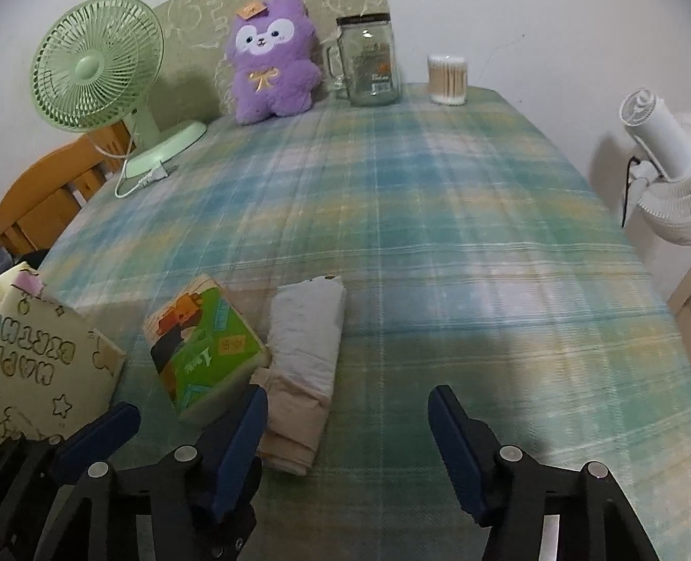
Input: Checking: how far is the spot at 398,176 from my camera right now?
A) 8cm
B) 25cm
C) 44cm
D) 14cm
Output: B
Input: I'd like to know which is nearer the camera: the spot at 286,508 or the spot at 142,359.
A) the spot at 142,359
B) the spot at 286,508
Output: B
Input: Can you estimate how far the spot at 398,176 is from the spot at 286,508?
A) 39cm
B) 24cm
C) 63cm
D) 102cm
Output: B
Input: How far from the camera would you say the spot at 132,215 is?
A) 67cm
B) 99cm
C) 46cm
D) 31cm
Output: D
